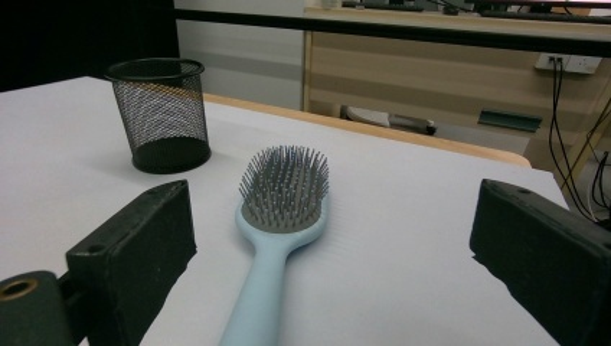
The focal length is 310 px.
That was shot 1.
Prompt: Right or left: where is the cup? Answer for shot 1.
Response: left

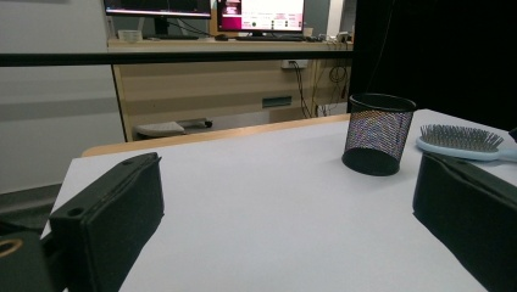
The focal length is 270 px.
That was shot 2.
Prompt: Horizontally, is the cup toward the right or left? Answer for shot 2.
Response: right

